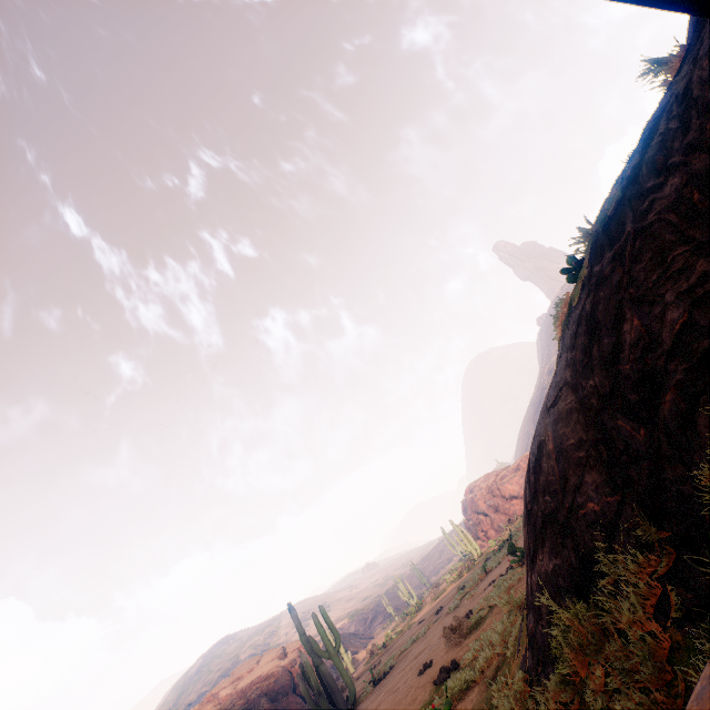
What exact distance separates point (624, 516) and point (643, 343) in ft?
4.47

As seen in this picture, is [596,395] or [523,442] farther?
[523,442]

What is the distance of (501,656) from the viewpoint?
4.92 metres

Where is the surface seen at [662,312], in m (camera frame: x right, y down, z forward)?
(2.38, -0.33, 2.74)

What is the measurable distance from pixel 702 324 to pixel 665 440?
32.8 inches

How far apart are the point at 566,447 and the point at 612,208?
2.56 metres

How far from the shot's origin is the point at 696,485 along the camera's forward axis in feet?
6.89

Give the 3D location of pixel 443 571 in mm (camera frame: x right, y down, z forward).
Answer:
(16366, 40246, 65875)

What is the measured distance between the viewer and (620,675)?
2.26 meters

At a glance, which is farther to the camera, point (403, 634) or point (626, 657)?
point (403, 634)

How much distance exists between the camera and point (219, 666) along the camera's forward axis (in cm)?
6788

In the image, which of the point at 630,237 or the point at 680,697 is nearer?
the point at 680,697

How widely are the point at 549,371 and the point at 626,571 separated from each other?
74730 mm

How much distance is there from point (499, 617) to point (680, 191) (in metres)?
7.87

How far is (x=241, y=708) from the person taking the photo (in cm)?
2011

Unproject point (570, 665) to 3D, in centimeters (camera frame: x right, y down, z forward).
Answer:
(167, 240, 275)

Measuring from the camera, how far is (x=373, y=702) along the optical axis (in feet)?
32.7

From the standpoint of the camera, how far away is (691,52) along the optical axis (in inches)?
124

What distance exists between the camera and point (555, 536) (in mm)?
3543

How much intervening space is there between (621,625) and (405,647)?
637 inches

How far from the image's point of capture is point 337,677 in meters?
23.4

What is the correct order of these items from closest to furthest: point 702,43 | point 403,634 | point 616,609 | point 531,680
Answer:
point 616,609
point 702,43
point 531,680
point 403,634

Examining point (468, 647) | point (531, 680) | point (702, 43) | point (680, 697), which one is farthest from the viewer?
point (468, 647)
